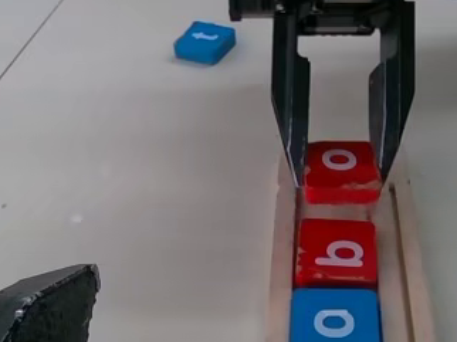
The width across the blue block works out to 34 mm.
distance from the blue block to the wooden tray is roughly 232 mm
